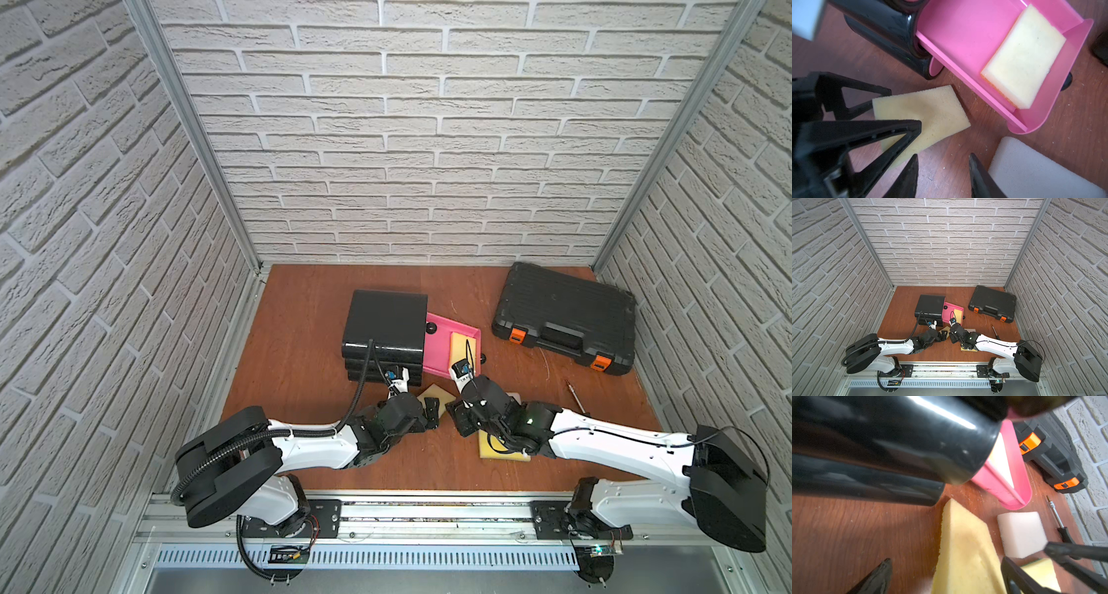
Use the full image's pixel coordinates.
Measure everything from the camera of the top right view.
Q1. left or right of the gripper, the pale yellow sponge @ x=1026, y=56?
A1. Right

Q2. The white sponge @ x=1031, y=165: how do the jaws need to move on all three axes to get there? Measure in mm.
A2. Right: 110 millimetres, down: 46 millimetres, forward: 28 millimetres

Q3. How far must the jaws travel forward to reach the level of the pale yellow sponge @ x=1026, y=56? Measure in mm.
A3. Approximately 88 millimetres

